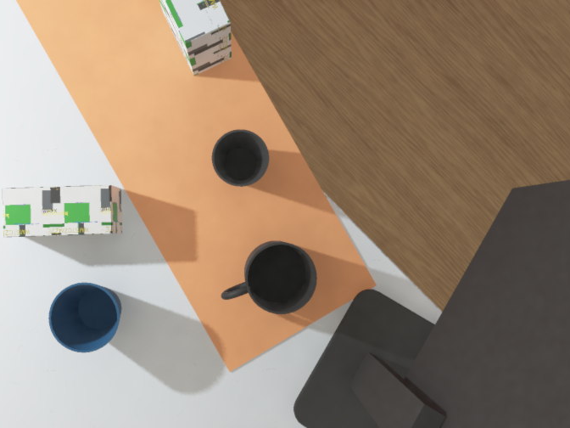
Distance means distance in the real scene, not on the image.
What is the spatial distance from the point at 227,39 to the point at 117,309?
1.235 feet

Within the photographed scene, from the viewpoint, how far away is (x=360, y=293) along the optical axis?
90.9 centimetres

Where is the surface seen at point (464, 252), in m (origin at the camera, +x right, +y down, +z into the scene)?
(0.487, 0.105, 1.722)

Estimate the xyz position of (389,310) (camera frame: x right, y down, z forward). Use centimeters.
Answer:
(15.1, 13.9, 91.1)

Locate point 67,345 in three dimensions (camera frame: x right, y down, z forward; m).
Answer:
(-0.280, 0.169, 0.801)

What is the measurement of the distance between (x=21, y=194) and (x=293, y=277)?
1.265 feet

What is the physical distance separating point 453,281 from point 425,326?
0.842 metres

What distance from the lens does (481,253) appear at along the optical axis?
2.600 feet

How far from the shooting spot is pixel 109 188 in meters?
0.820

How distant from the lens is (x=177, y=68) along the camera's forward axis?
90.5 centimetres

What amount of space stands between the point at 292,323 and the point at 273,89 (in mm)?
925

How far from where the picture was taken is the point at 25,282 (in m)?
0.884

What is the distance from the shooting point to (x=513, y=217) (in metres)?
0.761

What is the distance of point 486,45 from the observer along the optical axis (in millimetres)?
1740

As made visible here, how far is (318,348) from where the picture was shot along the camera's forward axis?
91.4cm

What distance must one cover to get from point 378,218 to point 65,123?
1.001 m

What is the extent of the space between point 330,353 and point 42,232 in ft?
1.408

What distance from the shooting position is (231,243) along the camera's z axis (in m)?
0.905
